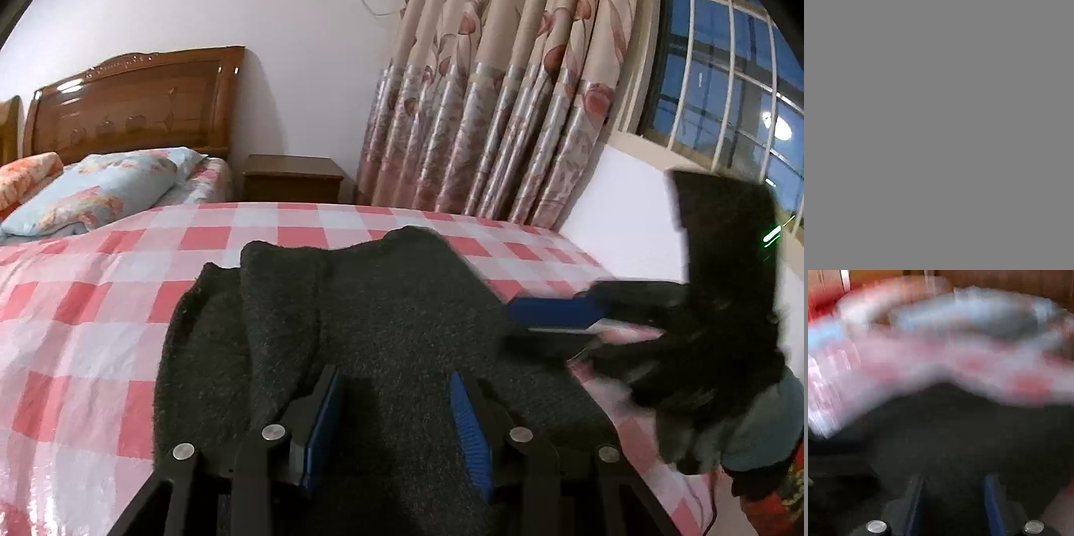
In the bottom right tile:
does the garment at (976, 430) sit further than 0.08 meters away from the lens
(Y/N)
Y.
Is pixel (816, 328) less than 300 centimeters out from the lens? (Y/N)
Y.
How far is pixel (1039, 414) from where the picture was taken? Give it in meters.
I'd say 0.19 meters.
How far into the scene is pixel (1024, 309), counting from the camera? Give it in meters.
Approximately 1.11 meters.
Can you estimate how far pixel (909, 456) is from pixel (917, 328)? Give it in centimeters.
They're about 93 centimeters apart.
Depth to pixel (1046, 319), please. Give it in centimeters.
Depth: 122 centimeters.
